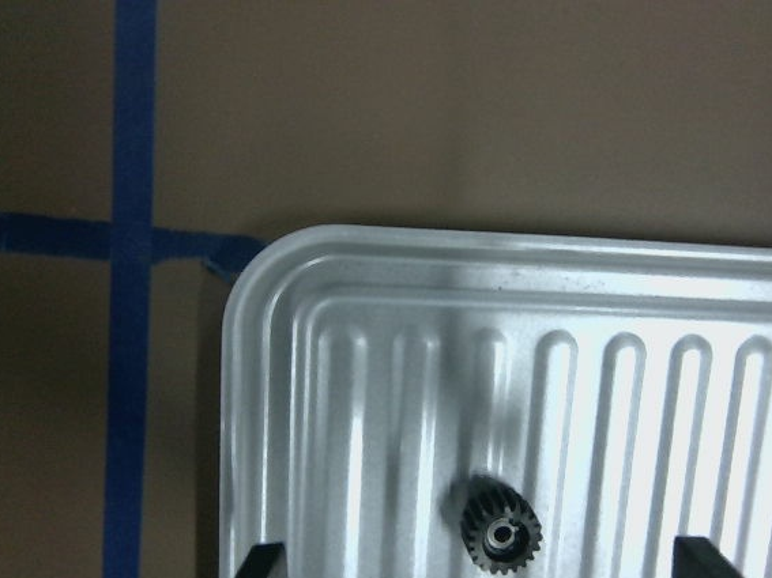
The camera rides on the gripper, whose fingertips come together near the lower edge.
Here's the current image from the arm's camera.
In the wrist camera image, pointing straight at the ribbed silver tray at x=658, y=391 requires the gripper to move up.
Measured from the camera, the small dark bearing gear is 18cm away.
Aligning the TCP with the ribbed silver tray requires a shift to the right.
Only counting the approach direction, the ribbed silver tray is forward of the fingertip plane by 3cm.
